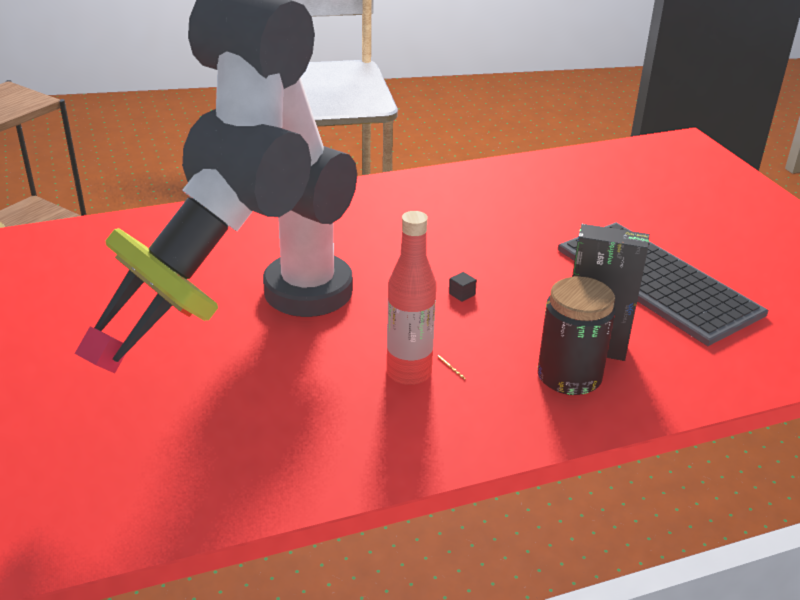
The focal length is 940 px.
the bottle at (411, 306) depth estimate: 114.5cm.
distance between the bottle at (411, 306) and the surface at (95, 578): 46.5cm.
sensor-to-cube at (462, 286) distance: 135.6cm.
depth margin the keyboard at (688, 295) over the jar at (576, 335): 22.4cm.
